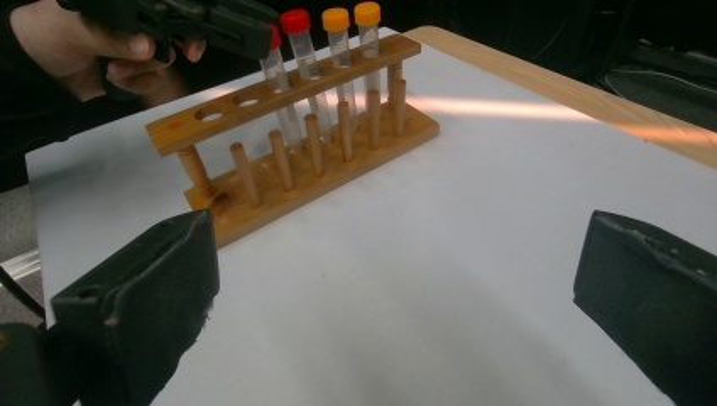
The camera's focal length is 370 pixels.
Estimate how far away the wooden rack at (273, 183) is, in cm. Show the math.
Physical span ~ 19.6 cm
Opposite edges: (192, 182), (404, 102)
Apparent span = sqrt((404 - 192)**2 + (182 - 102)**2) = 227 px
Depth = focal length * physical span / apparent span = 370 * 19.6 / 227 = 31.9 cm
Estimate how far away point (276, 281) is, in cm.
26.7
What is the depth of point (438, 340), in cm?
22.9
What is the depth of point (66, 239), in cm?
30.9
